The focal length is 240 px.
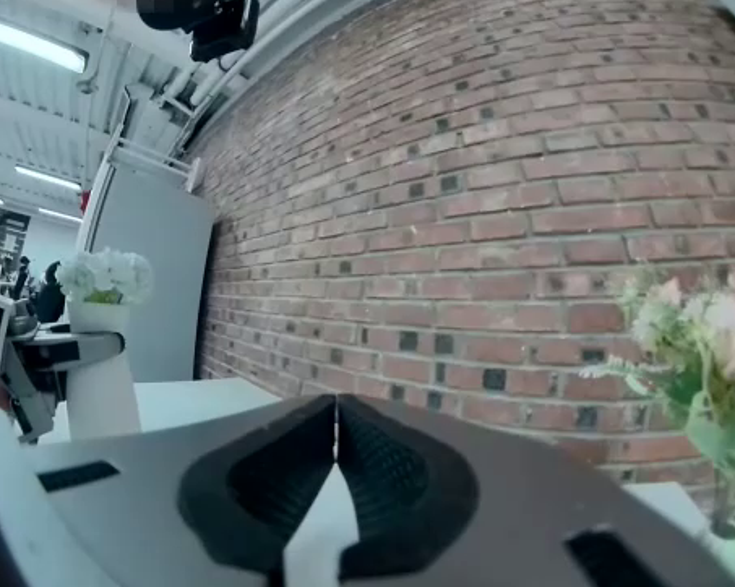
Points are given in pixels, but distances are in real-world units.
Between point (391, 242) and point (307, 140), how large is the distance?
1.901 feet

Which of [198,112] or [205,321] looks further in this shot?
[198,112]

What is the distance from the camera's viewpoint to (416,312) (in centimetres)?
53.0

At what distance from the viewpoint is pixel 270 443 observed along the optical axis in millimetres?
71

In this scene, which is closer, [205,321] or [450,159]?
[450,159]

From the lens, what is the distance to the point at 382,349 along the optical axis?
562mm

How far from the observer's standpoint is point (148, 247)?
742 mm

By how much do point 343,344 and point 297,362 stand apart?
17.6cm

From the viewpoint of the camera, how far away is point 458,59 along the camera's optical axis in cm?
51.1

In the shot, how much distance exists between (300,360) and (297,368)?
0.03 metres

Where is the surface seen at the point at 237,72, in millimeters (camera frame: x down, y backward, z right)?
(-1432, -1077, -814)

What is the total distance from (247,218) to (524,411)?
3.671 feet

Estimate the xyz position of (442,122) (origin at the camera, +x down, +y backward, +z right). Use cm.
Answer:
(-42.9, -53.1, 20.1)

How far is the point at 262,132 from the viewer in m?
1.00

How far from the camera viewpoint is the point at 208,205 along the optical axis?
0.97 m

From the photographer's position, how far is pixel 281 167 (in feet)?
2.83

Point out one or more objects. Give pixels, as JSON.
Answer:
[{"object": "pink bouquet", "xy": [727, 357]}]

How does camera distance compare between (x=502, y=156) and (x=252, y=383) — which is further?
(x=252, y=383)
